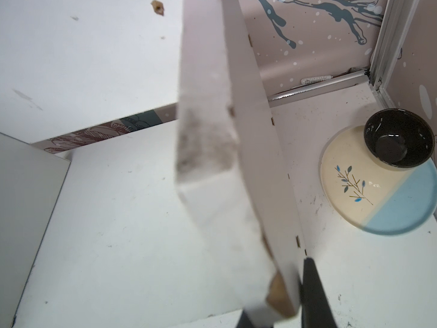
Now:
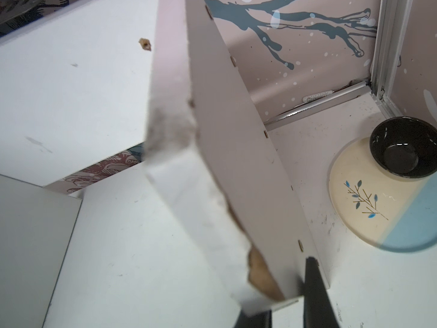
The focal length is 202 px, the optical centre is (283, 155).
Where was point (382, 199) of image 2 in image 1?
[369, 185]
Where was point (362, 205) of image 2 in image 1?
[350, 189]
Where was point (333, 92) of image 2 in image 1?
[332, 77]
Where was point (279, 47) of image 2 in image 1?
[283, 23]
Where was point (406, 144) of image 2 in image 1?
[397, 135]
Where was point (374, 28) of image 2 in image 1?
[380, 16]
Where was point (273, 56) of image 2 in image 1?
[276, 32]
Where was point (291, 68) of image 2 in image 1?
[293, 47]
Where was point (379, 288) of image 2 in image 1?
[359, 265]
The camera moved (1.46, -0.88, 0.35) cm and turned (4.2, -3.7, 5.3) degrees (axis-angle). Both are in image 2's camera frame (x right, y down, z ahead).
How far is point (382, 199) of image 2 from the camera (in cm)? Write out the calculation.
Same point in image 1: (369, 185)
Lens distortion: small
Corrected for the turn = (369, 185) rotated by (-4.2, 3.7, -5.3) degrees = (389, 192)
Disparity in x = 389 - 382 = 7 px, too small to triangulate
Depth by eye ≈ 36.1 cm
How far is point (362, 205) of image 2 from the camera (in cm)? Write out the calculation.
Same point in image 1: (350, 189)
Lens distortion: small
Corrected for the turn = (350, 189) rotated by (-4.2, 3.7, -5.3) degrees = (370, 198)
Disparity in x = 370 - 362 = 8 px, too small to triangulate
Depth by eye ≈ 36.5 cm
